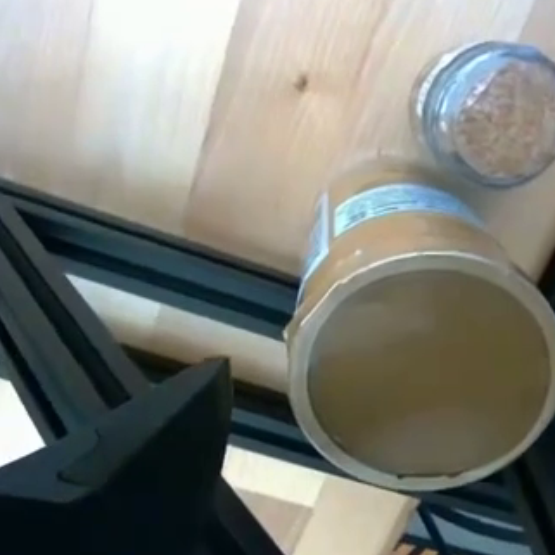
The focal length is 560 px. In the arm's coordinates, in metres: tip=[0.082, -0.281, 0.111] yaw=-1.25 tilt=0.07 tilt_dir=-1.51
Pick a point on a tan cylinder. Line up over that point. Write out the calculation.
Tan cylinder: at (424, 344)
Going straight down, the gripper lands at: (378, 362)
Gap right in the image ≈ 0.009 m
Gap up in the image ≈ 0.004 m
Image right, in the arm's axes = (cos(yaw), sin(yaw)) = (cos(-1.25), sin(-1.25)) = (0.315, -0.949)
Image up, in the arm's axes = (-sin(yaw), cos(yaw)) = (0.949, 0.315)
Move = gap right × image right + gap up × image up = 0.009 × (0.315, -0.949) + 0.004 × (0.949, 0.315) = (0.007, -0.007) m
Target = tip + move = (0.082, -0.281) + (0.007, -0.007) = (0.089, -0.288) m
Distance to move = √(0.007² + (-0.007)²) = 0.010 m
Lined up already (within 0.02 m)? 0.010 < 0.02, so yes
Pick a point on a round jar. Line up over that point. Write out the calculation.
Round jar: at (493, 111)
Going straight down, the gripper lands at: (378, 362)
Gap right in the image ≈ 0.037 m
Gap up in the image ≈ 0.048 m
Image right, in the arm's axes = (cos(yaw), sin(yaw)) = (cos(-1.25), sin(-1.25)) = (0.315, -0.949)
Image up, in the arm's axes = (-sin(yaw), cos(yaw)) = (0.949, 0.315)
Move = gap right × image right + gap up × image up = 0.037 × (0.315, -0.949) + 0.048 × (0.949, 0.315) = (0.057, -0.020) m
Target = tip + move = (0.082, -0.281) + (0.057, -0.020) = (0.139, -0.301) m
Distance to move = √(0.057² + (-0.020)²) = 0.060 m
Lined up already (within 0.02 m)? 0.060 ≥ 0.02, so no
